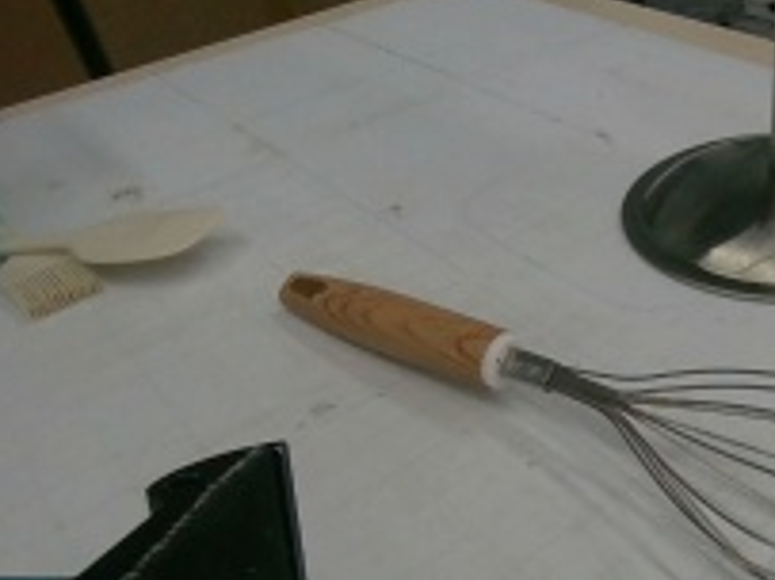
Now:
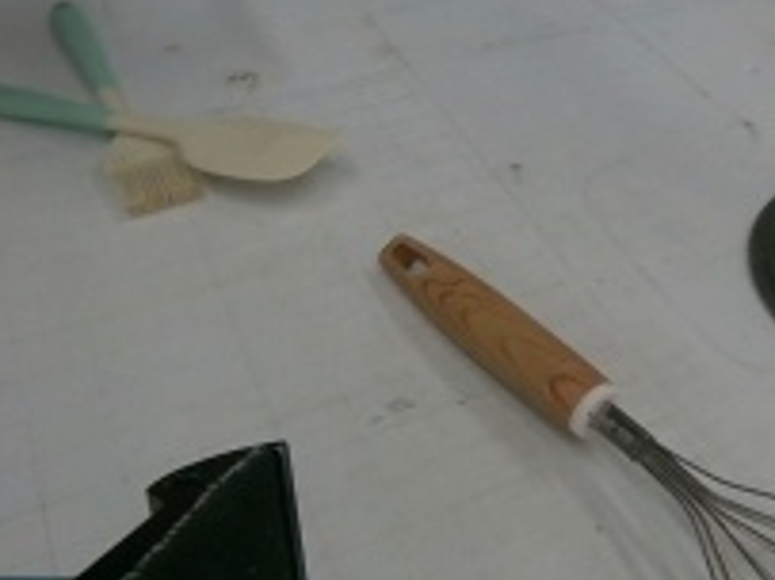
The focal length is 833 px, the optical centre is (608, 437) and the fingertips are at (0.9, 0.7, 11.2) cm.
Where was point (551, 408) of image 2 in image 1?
[463, 369]
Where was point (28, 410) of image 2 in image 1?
out of view
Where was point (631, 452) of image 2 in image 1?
[544, 382]
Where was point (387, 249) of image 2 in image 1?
[285, 287]
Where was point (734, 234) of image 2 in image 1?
[608, 216]
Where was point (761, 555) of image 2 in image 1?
[689, 445]
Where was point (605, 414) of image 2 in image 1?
[512, 358]
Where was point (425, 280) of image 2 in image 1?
[326, 299]
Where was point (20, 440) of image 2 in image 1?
out of view
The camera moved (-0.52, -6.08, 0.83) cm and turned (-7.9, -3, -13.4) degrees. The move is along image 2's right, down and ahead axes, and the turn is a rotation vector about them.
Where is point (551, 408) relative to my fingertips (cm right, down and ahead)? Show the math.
Same point in image 1: (463, 369)
Lens distortion: small
Corrected for the turn = (463, 369) rotated by (7.9, 3, 13.4) degrees = (538, 226)
Disparity in y = 226 − 408 = -182 px
Pixels from centre = 226 − 437 = -211 px
Depth = (focal length × move down − pixels from centre × move ahead) / disparity = (833 × (-6.08) − (-211) × 0.83) / (-182) = (-5064.64 − (-175.13)) / (-182) = -4889.51 / (-182) = 26.9 cm
Right of the camera = (x − centre x) × depth / focal length = (551 − 608) × 26.9 / 833 = -1.8 cm
Down from the camera = (y − centre y) × depth / focal length = (408 − 437) × 26.9 / 833 = -0.9 cm
From the fingertips = (right, down, depth) − fingertips = (-1.8, -0.9, 26.9) − (0.9, 0.7, 11.2) = (-2.7, -1.6, 15.7) cm
Would the fingertips close on that exact spot? no
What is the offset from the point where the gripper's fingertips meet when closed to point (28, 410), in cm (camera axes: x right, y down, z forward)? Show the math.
Same point in image 1: out of view, so can't triangulate
Depth ≈ 27.7 cm
Right of the camera ≈ -19.5 cm
Down from the camera ≈ -0.9 cm
From the fingertips = (right, down, depth) − fingertips = (-19.5, -0.9, 27.7) − (0.9, 0.7, 11.2) = (-20.4, -1.6, 16.5) cm
Would the fingertips close on that exact spot? no
